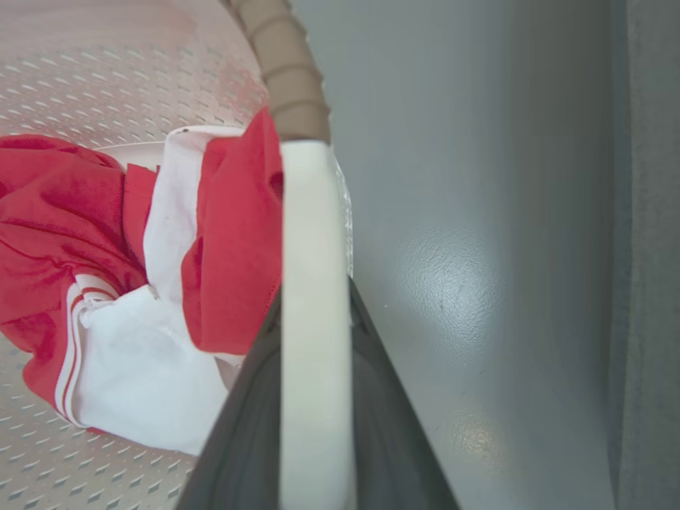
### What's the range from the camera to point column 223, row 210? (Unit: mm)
125

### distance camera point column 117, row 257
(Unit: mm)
158

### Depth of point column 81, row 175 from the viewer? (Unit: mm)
155

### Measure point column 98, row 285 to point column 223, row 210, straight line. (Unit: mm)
80

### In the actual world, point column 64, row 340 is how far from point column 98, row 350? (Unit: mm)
23

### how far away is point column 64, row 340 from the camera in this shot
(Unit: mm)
149

